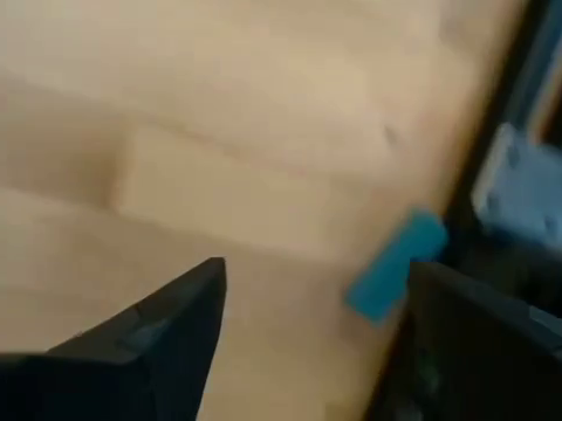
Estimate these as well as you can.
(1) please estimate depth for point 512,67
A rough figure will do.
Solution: The camera is separated from point 512,67 by 23 cm.
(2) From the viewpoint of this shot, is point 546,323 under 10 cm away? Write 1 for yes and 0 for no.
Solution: 1
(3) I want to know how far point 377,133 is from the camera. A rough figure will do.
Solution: Along the camera's viewing axis, point 377,133 is 21 cm out.
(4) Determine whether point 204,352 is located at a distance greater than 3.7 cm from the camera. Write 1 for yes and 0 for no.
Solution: 1
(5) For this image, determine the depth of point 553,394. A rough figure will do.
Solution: Measured from the camera, point 553,394 is 6 cm away.
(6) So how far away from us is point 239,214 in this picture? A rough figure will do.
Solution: The distance between the lens and point 239,214 is 20 cm.
